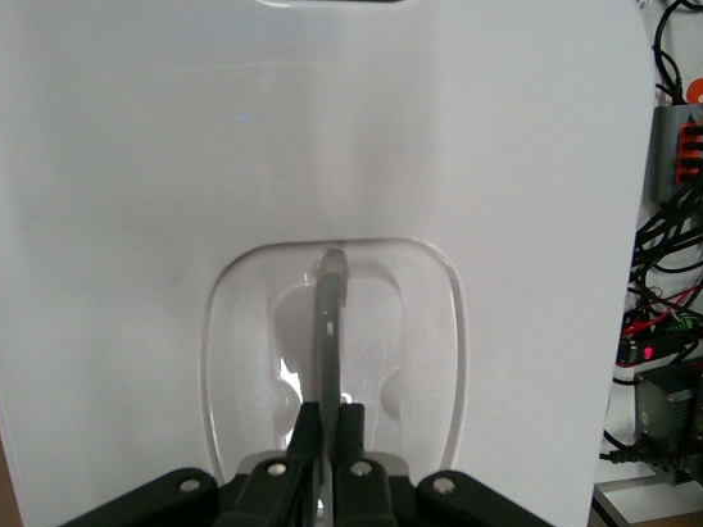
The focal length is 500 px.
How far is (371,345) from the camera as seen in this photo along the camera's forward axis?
18.0cm

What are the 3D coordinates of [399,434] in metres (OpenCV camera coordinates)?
(0.019, 0.066, 0.191)

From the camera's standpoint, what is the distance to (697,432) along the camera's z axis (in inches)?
19.88

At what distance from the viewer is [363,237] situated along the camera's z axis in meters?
0.167

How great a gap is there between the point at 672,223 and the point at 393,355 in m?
0.432

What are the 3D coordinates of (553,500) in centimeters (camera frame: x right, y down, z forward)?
(9.0, 10.5, 21.7)

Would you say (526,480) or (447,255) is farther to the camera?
(526,480)

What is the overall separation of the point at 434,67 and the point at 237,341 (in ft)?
0.364

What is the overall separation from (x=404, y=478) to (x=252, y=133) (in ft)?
0.352

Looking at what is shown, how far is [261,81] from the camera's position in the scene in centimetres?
14.9

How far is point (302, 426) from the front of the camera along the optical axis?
14.5cm

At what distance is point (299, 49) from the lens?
0.148 metres

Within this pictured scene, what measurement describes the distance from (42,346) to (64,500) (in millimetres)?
65

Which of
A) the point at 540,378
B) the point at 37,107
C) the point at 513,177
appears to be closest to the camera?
the point at 37,107

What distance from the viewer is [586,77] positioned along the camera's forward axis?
161mm

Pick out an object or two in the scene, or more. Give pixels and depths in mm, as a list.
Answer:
- handle [330, 322]: 161 mm
- lid [386, 321]: 178 mm

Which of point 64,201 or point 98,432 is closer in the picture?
point 64,201

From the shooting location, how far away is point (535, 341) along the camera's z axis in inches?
7.41
